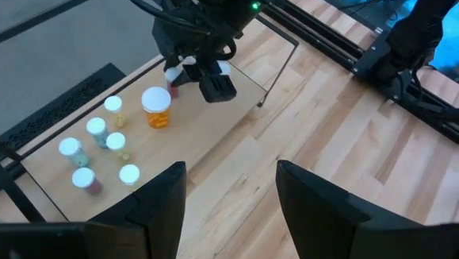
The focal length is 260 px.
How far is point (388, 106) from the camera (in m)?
0.60
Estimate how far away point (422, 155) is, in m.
0.55
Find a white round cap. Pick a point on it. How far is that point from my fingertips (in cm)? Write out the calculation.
Where the fingertips would meet: pixel (231, 173), depth ≈ 11.0 cm
White round cap: pixel (82, 177), depth ≈ 33.6 cm
Ahead = object depth − fingertip depth = 33.6 − 11.0 = 22.6 cm
Right of the fingertips ≈ -17.5 cm
Down from the fingertips ≈ 4.6 cm
Distance = √(ahead² + right² + down²) = √(22.6² + (-17.5)² + 4.6²) = 29.0 cm
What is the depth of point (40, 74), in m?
1.48
